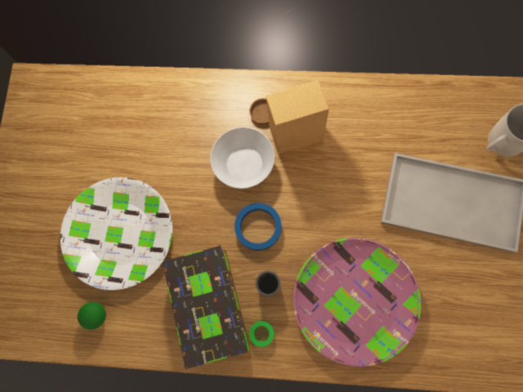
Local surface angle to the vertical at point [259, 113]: 90 degrees
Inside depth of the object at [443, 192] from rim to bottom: 16 millimeters
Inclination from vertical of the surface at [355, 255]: 69 degrees
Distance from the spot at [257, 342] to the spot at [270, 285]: 119 millimeters
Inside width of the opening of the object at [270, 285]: 42 millimeters
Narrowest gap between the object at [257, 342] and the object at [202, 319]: 6 millimeters
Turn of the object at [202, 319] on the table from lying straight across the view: 75 degrees
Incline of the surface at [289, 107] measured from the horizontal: 0 degrees
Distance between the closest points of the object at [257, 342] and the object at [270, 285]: 51 millimeters
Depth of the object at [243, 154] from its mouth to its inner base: 51 millimeters
